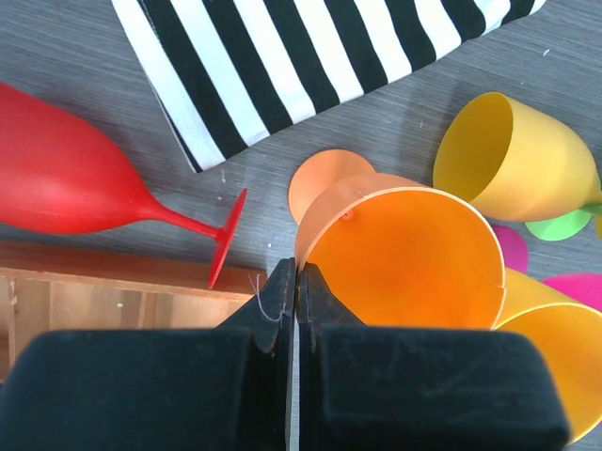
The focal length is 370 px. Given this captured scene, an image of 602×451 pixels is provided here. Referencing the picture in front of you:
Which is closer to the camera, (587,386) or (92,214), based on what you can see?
(587,386)

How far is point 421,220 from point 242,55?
0.172m

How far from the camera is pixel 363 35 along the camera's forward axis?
0.259m

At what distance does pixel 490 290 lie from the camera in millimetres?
151

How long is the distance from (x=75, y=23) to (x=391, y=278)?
0.265m

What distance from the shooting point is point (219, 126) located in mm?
266

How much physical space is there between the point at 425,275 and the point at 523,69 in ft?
0.706

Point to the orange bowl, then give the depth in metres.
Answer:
(404, 255), 0.192 metres

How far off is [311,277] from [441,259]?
0.274 ft

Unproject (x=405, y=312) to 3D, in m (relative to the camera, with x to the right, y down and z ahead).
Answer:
(0.051, 0.042, 0.181)

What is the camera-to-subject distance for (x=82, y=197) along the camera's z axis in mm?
221

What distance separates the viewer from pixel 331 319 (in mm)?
87

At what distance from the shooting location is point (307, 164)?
0.289 m

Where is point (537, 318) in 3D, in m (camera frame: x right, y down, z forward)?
(0.130, 0.050, 0.201)

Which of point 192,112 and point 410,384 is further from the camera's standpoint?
point 192,112

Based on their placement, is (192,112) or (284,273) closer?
(284,273)

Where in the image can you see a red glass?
[66,179]

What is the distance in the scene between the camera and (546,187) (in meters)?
0.232

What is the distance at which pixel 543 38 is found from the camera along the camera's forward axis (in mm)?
283
